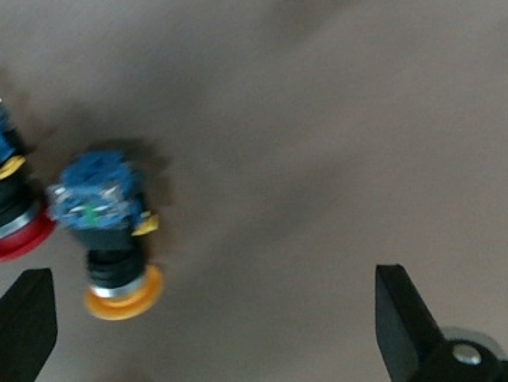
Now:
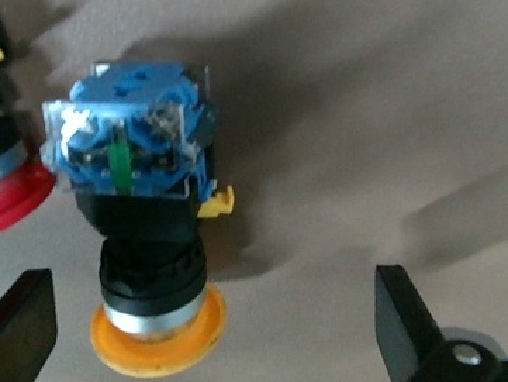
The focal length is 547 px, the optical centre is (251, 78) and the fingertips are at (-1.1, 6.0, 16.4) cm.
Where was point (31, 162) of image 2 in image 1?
[44, 211]
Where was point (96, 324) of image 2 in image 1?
[85, 295]
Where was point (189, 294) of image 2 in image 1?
[134, 275]
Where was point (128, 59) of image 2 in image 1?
[92, 150]
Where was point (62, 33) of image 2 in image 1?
[54, 139]
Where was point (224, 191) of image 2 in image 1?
[152, 218]
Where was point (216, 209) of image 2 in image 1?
[146, 229]
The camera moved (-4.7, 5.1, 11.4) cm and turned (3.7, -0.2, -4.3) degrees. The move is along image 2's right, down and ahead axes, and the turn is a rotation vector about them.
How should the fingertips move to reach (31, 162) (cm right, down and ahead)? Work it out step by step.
In image 1: (44, 211)
Lens distortion: small
With the camera's turn undone = (44, 211) rotated by (-3.7, 0.2, 4.3) degrees = (32, 233)
Parallax in y = 233 - 162 = 71 px
Pixels from centre = 233 - 78 = 155 px
Depth = (focal length * move down - pixels from centre * move ahead) / parallax = (547 * 5.1 - 155 * 11.4) / 71 = (2789.7 - 1767) / 71 = 1022.7 / 71 = 14.4 cm
Right of the camera = (x - centre x) * depth / focal length = (31 - 251) * 14.4 / 547 = -5.8 cm
Down from the camera = (y - centre y) * depth / focal length = (162 - 78) * 14.4 / 547 = 2.2 cm
From the fingertips = (right, down, depth) - fingertips = (-5.8, 2.2, 14.4) - (-1.1, 6.0, 16.4) = (-4.7, -3.8, -2.0) cm
Would closing now pinch that exact spot? no
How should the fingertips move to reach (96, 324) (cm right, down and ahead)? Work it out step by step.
In image 1: (85, 295)
Lens distortion: small, but the shift is too small to rely on once the turn is undone
Depth ~ 15.0 cm
Right of the camera = (x - centre x) * depth / focal length = (96 - 251) * 15.0 / 547 = -4.3 cm
Down from the camera = (y - centre y) * depth / focal length = (324 - 78) * 15.0 / 547 = 6.7 cm
From the fingertips = (right, down, depth) - fingertips = (-4.3, 6.7, 15.0) - (-1.1, 6.0, 16.4) = (-3.2, 0.7, -1.4) cm
Would closing now pinch that exact spot? maybe
